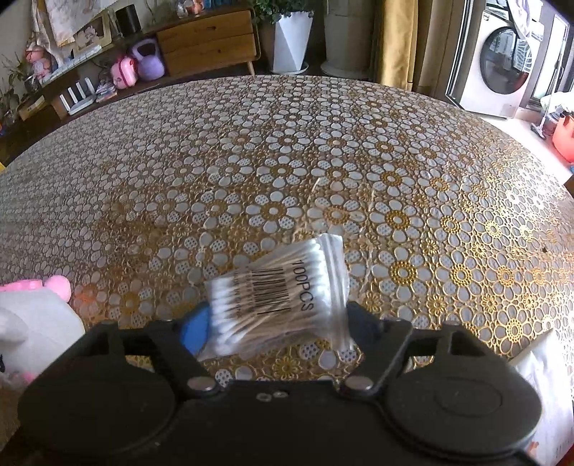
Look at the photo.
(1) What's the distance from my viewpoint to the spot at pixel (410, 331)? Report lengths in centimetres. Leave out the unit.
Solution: 8.1
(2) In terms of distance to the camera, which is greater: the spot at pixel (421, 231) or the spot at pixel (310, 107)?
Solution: spot at pixel (310, 107)
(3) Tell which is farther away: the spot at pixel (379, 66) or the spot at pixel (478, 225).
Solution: spot at pixel (379, 66)
